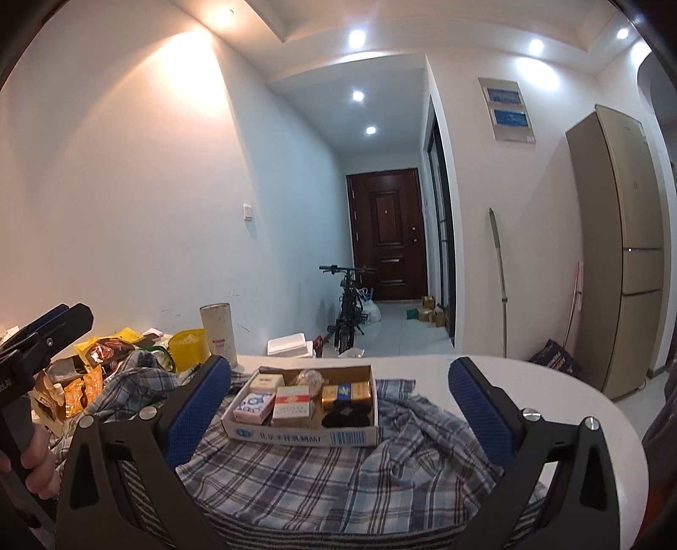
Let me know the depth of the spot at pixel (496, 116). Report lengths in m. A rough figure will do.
1.2
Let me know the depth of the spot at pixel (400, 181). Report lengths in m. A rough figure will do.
4.0
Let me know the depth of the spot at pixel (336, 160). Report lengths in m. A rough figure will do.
3.6
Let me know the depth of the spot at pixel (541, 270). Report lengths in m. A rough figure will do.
1.3
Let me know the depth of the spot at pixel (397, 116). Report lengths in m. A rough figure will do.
2.5
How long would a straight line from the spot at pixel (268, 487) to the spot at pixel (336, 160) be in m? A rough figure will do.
4.0
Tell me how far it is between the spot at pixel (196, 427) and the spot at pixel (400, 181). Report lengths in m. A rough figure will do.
4.4
